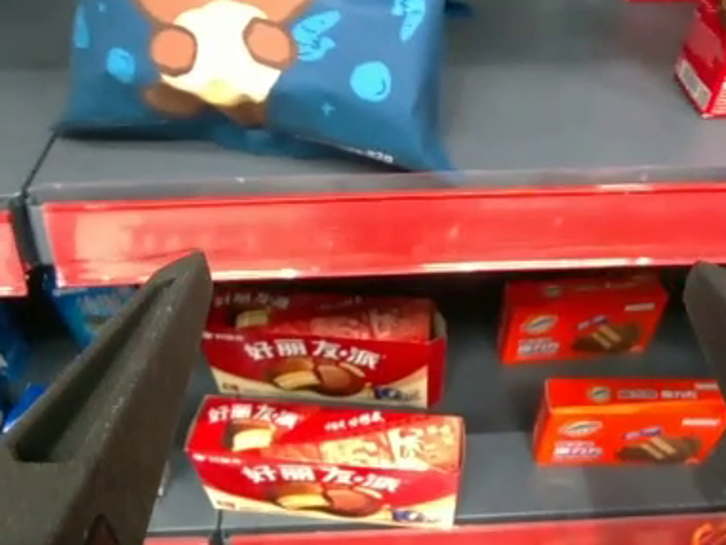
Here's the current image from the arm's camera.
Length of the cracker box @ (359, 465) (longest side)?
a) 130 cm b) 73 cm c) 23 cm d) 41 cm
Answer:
c) 23 cm
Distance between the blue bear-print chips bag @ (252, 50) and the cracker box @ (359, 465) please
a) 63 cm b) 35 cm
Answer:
b) 35 cm
